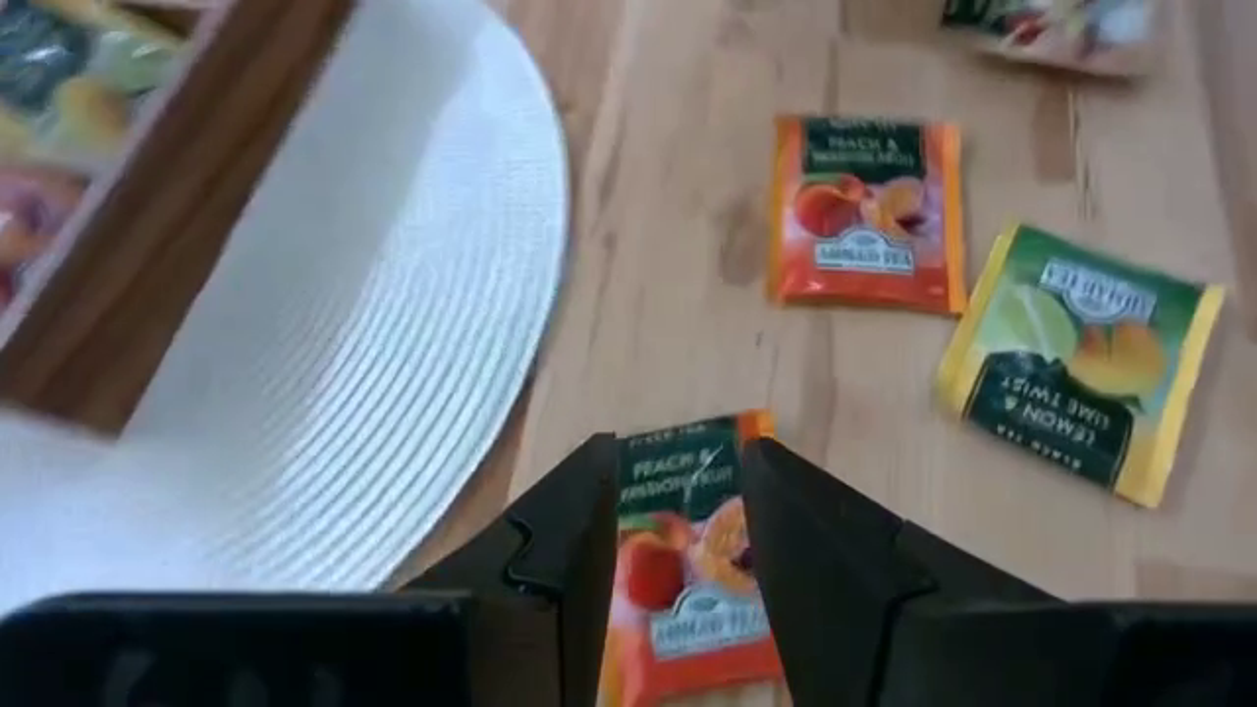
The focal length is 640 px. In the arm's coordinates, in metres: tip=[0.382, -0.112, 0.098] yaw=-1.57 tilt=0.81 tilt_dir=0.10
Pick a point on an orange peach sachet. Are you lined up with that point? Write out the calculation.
Orange peach sachet: pixel (684, 560)
Spot straight below the gripper: (699, 555)
Gap right in the image ≈ -0.004 m
Gap up in the image ≈ -0.001 m
Image right, in the arm's axes = (cos(yaw), sin(yaw)) = (cos(-1.57), sin(-1.57)) = (0.001, -1.000)
Image up, in the arm's axes = (-sin(yaw), cos(yaw)) = (1.000, 0.001)
Move = gap right × image right + gap up × image up = -0.004 × (0.001, -1.000) + (-0.001) × (1.000, 0.001) = (-0.001, 0.004) m
Goal = tip + move = (0.382, -0.112) + (-0.001, 0.004) = (0.381, -0.108) m
Length of the move = √((-0.001)² + 0.004²) = 0.004 m
Lined up (within 0.02 m)? 0.004 < 0.02, so yes
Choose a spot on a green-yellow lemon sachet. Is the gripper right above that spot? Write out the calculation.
Green-yellow lemon sachet: pixel (1081, 362)
Spot straight below the gripper: (699, 555)
Gap right in the image ≈ 0.118 m
Gap up in the image ≈ 0.053 m
Image right, in the arm's axes = (cos(yaw), sin(yaw)) = (cos(-1.57), sin(-1.57)) = (0.001, -1.000)
Image up, in the arm's axes = (-sin(yaw), cos(yaw)) = (1.000, 0.001)
Move = gap right × image right + gap up × image up = 0.118 × (0.001, -1.000) + 0.053 × (1.000, 0.001) = (0.053, -0.118) m
Goal = tip + move = (0.382, -0.112) + (0.053, -0.118) = (0.435, -0.230) m
Length of the move = √(0.053² + (-0.118)²) = 0.129 m
Lined up (within 0.02 m)? 0.129 ≥ 0.02, so no
